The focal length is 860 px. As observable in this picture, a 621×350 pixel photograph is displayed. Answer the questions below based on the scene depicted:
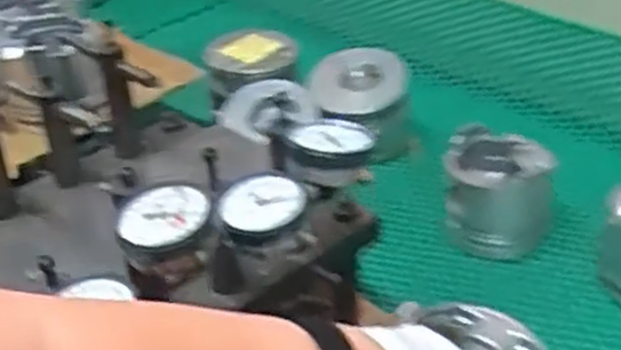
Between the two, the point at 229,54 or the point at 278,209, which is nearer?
the point at 278,209

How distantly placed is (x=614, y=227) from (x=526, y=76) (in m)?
0.344

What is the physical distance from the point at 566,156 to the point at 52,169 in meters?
0.564

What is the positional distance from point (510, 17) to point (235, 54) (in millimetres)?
320

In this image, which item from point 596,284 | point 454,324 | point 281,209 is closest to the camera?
point 281,209

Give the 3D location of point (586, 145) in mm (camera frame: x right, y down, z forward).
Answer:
(303, -32, 970)

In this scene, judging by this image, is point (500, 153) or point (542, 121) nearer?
point (500, 153)

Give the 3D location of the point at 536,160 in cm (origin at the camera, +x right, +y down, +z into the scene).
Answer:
(20.9, -1.3, 81.0)

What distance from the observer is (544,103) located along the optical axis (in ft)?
3.288

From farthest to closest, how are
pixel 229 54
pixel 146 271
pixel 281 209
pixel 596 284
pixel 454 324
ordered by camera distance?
pixel 229 54
pixel 596 284
pixel 454 324
pixel 281 209
pixel 146 271

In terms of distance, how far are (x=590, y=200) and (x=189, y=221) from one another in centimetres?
61.4

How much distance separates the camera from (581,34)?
96.8 cm

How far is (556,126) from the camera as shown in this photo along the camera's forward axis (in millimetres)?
988

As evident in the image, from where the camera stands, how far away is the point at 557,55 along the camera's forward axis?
3.281ft

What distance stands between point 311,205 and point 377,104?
266 mm

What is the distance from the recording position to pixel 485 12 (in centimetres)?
103.7

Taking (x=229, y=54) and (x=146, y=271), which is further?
(x=229, y=54)

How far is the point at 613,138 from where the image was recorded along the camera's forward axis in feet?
3.121

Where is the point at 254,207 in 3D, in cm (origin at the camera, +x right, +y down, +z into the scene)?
(-3.4, 2.0, 51.6)

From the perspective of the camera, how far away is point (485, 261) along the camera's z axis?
0.784 m

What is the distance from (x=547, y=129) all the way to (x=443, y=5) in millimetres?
221

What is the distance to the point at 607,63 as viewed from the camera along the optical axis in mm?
961

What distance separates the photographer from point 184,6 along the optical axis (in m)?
1.269
